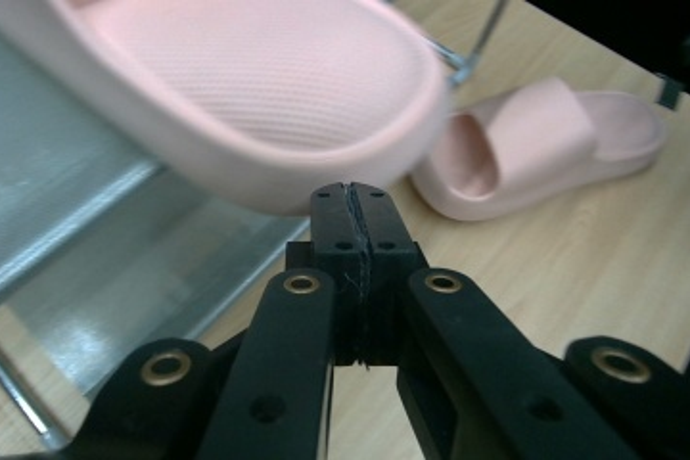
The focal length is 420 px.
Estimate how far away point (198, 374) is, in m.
0.060
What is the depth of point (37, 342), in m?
0.292
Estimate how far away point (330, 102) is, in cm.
15.4
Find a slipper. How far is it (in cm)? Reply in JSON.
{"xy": [547, 138], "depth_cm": 31.7}
